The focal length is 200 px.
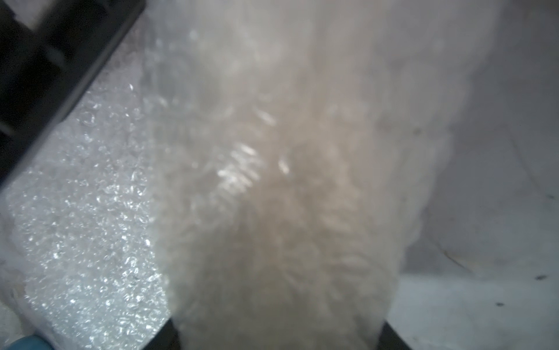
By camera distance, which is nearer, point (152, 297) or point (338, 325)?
point (338, 325)

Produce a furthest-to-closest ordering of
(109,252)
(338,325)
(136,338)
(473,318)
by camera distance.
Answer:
(136,338) → (109,252) → (473,318) → (338,325)

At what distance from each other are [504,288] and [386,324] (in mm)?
73

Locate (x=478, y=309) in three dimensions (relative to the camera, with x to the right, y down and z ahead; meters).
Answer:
(0.098, 0.061, 0.095)

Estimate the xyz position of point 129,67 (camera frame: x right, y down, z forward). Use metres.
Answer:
(-0.073, -0.049, 0.096)

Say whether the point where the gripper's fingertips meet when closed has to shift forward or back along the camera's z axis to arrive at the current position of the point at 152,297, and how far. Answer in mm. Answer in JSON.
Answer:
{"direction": "forward", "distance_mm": 60}

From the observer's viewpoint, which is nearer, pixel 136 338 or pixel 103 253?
pixel 103 253

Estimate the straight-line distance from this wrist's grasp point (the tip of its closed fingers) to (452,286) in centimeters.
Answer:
8.5

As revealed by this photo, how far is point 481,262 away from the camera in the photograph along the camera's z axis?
88 millimetres

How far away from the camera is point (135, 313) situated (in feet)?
0.550

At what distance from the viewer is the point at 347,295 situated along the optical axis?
0.090 meters

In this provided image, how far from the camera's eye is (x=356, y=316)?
0.288 ft

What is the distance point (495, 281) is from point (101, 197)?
8.91 inches

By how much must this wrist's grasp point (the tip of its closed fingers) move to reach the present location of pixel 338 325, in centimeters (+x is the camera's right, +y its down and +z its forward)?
(2.3, 0.2, -2.1)

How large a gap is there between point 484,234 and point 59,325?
37.3 cm

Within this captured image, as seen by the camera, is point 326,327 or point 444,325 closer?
point 326,327

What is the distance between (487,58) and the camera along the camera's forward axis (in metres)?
0.068

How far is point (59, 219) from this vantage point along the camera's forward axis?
0.504 ft

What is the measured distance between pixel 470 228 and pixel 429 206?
19mm

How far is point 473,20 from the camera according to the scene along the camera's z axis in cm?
6.6

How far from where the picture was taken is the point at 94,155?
0.123m

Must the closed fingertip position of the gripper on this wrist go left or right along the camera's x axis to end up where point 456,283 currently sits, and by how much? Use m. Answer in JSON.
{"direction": "right", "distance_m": 0.086}

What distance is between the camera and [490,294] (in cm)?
9.1

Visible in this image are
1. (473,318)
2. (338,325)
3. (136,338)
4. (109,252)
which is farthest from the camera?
(136,338)

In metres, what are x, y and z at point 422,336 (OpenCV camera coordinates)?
(0.080, 0.083, 0.107)

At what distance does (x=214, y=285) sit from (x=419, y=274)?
10.1 centimetres

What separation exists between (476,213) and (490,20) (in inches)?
2.65
